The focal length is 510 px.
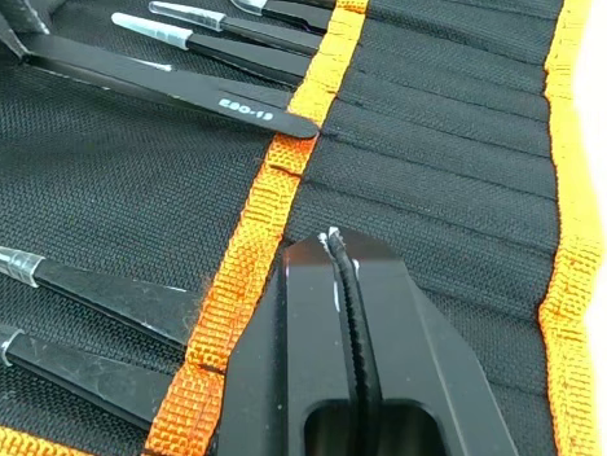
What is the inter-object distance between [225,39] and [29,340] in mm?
103

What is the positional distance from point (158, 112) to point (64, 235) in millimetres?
41

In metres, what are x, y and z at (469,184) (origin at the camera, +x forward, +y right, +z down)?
(0.127, 0.041, -0.011)

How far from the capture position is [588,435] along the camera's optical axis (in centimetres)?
9.5

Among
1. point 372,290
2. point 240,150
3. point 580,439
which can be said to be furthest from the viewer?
point 240,150

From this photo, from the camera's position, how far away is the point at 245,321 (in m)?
0.098

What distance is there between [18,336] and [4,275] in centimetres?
1.6

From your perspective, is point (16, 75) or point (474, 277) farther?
point (16, 75)

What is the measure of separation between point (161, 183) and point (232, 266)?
1.09 inches

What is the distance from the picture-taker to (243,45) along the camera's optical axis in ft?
0.491

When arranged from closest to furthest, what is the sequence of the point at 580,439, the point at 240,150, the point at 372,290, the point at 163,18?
the point at 372,290, the point at 580,439, the point at 240,150, the point at 163,18

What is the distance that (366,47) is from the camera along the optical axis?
15.8 centimetres

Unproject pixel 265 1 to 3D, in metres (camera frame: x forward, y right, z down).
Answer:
(0.163, -0.012, -0.074)

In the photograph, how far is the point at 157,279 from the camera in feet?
0.337

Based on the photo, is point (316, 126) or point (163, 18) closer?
point (316, 126)

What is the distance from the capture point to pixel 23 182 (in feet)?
0.372

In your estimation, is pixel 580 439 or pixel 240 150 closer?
pixel 580 439

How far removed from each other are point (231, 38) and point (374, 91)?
0.159ft

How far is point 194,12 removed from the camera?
157 millimetres

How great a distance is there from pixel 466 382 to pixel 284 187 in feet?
0.217

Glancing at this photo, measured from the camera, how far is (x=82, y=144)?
12.2 cm

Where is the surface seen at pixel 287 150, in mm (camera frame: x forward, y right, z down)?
(122, -4, -19)

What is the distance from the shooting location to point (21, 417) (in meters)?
0.090
